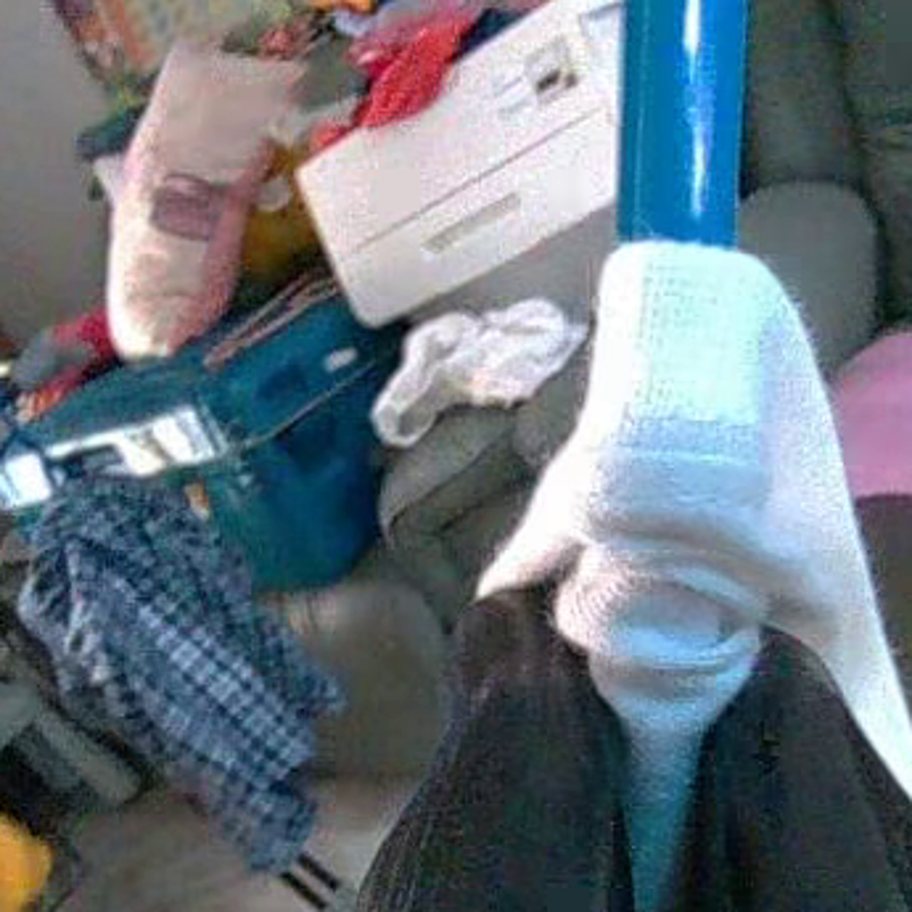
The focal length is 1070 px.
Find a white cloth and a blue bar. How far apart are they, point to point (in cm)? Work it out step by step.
White cloth: at (485, 360), depth ≈ 106.3 cm
Blue bar: at (685, 3), depth ≈ 7.7 cm
Offset in the image plane ≈ 20.4 cm
Depth offset = 106.3 - 7.7 = 98.6 cm
Total distance = √(offset in the image plane² + depth offset²) = √(20.4² + 98.6²) = 100.7 cm
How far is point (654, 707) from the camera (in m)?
0.073
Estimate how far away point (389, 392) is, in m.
1.095
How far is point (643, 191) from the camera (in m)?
0.079
